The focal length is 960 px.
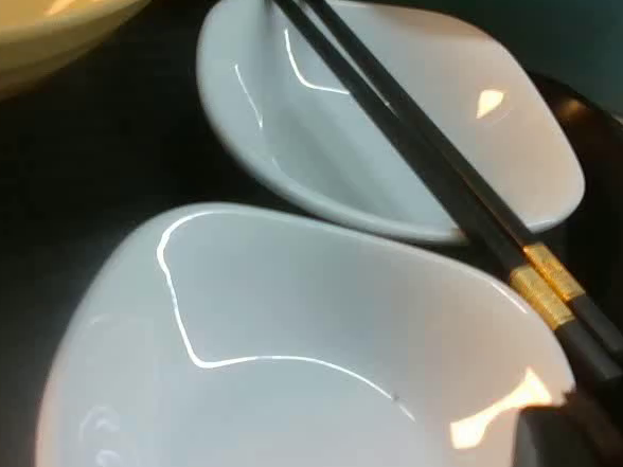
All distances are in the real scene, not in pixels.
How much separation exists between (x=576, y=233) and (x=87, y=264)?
170 mm

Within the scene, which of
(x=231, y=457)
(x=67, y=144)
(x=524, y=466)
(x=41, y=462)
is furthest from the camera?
(x=67, y=144)

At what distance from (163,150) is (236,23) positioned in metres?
0.052

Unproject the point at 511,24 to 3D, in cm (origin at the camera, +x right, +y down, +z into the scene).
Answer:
(7.9, -8.3, 38.1)

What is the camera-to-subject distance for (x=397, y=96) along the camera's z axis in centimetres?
32.3

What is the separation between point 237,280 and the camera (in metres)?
0.268

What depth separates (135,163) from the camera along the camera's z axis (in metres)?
0.314

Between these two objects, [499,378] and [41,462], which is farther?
[499,378]

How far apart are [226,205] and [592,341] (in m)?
0.107

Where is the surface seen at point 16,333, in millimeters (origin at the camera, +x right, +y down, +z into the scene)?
(-79, 27, 258)

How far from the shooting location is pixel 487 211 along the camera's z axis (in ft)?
0.965

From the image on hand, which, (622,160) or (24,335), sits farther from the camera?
(622,160)

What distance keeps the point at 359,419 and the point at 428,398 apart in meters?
0.020

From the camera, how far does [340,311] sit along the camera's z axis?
27.5cm

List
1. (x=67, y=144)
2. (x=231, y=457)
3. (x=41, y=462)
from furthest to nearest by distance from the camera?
(x=67, y=144)
(x=231, y=457)
(x=41, y=462)

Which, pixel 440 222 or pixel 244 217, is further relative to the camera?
pixel 440 222

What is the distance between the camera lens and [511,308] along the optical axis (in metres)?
0.266

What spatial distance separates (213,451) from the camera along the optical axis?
0.247 meters

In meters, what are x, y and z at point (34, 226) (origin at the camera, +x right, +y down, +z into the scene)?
(-0.082, -0.002, 0.285)

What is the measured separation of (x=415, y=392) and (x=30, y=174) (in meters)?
0.136

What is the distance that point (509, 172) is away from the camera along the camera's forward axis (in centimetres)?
32.3

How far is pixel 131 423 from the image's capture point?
0.236 m

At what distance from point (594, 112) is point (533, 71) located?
46mm
